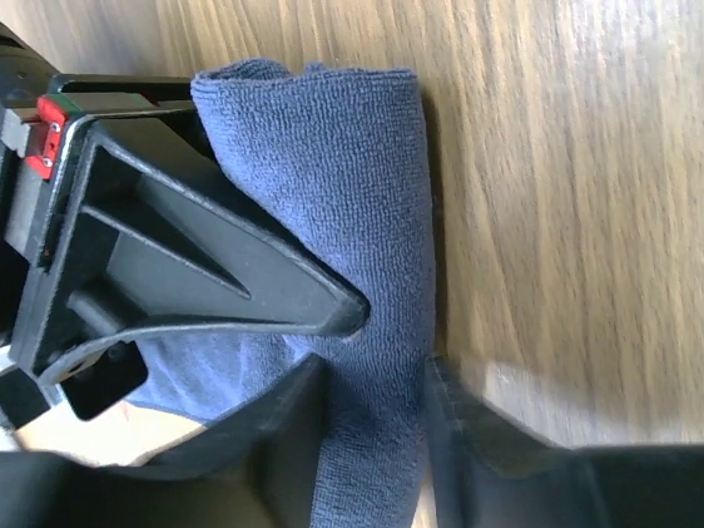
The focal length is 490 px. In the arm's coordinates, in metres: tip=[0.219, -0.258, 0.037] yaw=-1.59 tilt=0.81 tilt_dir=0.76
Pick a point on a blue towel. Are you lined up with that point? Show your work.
Blue towel: at (325, 144)
Going straight down, the gripper lands at: (375, 361)
Error right in the picture ~ -0.002 m
Error up in the picture ~ 0.063 m
Picture right, in the arm's axes = (cos(yaw), sin(yaw)) = (cos(-1.59), sin(-1.59)) = (-0.019, -1.000)
Picture up, in the arm's axes = (-sin(yaw), cos(yaw)) = (1.000, -0.019)
Move = error right * picture right + error up * picture up = -0.002 * (-0.019, -1.000) + 0.063 * (1.000, -0.019) = (0.063, 0.001) m
Target = tip + move = (0.219, -0.258) + (0.063, 0.001) = (0.282, -0.257) m
Length of the move = sqrt(0.063**2 + 0.001**2) = 0.063 m
Lined up (within 0.02 m)? 0.063 >= 0.02, so no
